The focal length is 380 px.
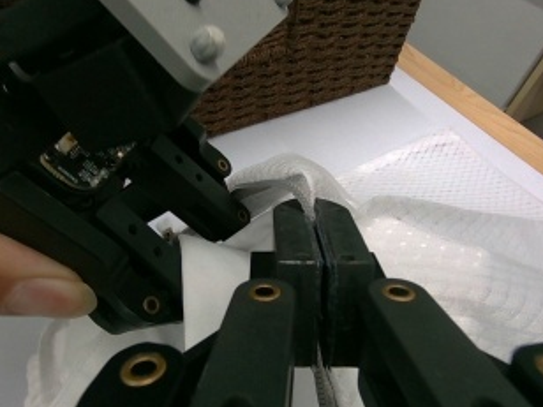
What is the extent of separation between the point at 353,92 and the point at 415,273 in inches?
8.15

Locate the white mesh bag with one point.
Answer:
(466, 251)

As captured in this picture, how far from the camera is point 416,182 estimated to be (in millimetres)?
322

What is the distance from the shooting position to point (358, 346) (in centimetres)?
9.8

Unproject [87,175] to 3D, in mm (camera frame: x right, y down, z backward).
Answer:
(-42, -6, -87)

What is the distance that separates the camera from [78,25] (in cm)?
6.5

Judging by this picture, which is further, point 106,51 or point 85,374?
point 85,374

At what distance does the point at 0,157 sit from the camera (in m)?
0.075

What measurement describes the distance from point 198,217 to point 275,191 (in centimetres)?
3.4

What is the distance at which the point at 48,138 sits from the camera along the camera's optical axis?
8.2 centimetres

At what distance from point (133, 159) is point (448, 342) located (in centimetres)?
9.1

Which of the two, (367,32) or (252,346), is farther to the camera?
(367,32)

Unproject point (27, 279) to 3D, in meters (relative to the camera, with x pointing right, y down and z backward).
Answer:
(-0.052, 0.016, -0.081)

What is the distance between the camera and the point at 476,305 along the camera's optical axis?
0.816 ft

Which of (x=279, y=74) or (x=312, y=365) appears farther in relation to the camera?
(x=279, y=74)

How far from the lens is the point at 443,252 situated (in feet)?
0.882

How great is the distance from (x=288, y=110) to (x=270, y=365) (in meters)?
0.310

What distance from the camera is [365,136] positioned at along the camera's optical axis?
35.4cm
